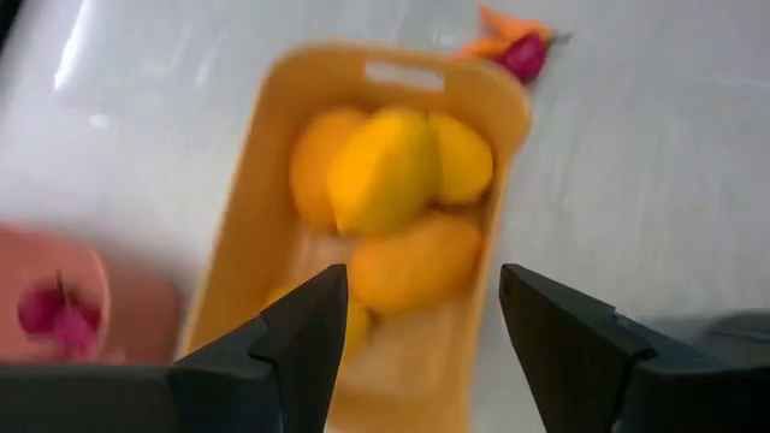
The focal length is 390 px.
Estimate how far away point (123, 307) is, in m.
0.212
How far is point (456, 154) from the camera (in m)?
0.224
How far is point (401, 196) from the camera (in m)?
0.195
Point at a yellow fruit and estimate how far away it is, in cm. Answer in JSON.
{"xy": [386, 170], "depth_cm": 18.6}
